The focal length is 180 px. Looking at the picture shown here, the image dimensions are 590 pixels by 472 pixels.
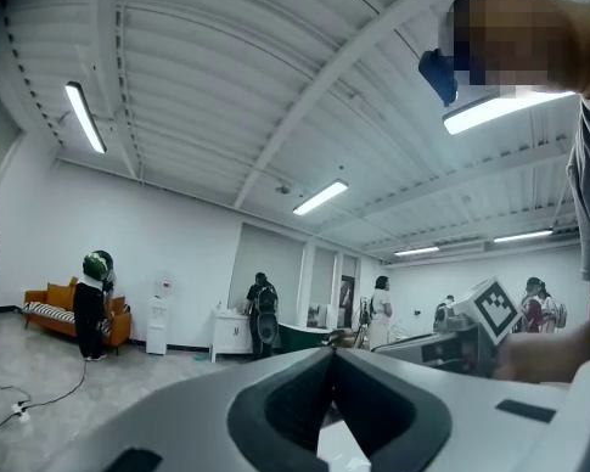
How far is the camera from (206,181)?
3.204 metres

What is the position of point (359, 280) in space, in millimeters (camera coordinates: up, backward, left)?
(-1181, -4596, -1714)

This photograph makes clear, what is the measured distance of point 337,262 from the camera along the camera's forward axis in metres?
4.719

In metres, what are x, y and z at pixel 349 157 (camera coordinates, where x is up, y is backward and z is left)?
(0.985, -2.146, -0.639)

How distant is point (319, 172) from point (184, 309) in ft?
10.380

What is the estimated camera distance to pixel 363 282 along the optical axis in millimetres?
4607

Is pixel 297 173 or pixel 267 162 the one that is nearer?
pixel 267 162

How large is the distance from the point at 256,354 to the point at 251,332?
376mm

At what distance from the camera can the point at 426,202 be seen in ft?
8.398

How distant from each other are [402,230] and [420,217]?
0.724 m

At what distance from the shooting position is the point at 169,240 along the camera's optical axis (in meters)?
3.114

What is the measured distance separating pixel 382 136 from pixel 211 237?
3.228m

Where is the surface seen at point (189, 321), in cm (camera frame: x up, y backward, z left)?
(-143.7, -292.3, 193.4)

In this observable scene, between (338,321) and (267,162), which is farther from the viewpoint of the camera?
(338,321)

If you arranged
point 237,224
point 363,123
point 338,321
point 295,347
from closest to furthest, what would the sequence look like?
1. point 363,123
2. point 295,347
3. point 237,224
4. point 338,321

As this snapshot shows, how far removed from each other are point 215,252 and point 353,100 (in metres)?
3.204

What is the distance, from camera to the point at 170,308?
2805mm

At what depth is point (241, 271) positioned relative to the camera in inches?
144.02

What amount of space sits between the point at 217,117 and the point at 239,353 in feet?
11.699

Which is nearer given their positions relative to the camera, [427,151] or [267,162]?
[427,151]

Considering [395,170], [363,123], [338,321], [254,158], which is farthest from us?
[338,321]

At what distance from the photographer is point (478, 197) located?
1993 millimetres

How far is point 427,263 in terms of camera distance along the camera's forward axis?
4.105m
